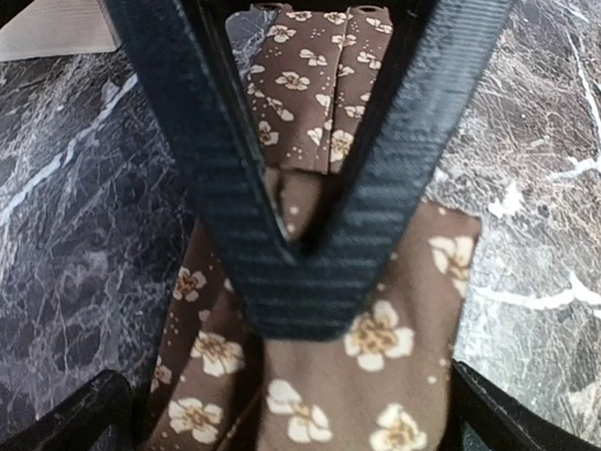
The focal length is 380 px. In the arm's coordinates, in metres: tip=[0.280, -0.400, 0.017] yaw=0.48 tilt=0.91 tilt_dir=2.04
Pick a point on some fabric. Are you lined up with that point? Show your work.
Fabric: pixel (233, 392)
Going straight down, the gripper lands at: (285, 392)
Gap right in the image ~ -0.011 m
Gap up in the image ~ 0.001 m
Image right, in the arm's axes = (cos(yaw), sin(yaw)) = (cos(0.48), sin(0.48)) = (0.887, 0.462)
Image up, in the arm's axes = (-sin(yaw), cos(yaw)) = (-0.462, 0.887)
Move = gap right * image right + gap up * image up = -0.011 * (0.887, 0.462) + 0.001 * (-0.462, 0.887) = (-0.010, -0.004) m
Target = tip + move = (0.280, -0.400) + (-0.010, -0.004) = (0.270, -0.404) m
Distance to move = sqrt((-0.010)**2 + (-0.004)**2) = 0.011 m
Lined up (within 0.02 m)? 0.011 < 0.02, so yes
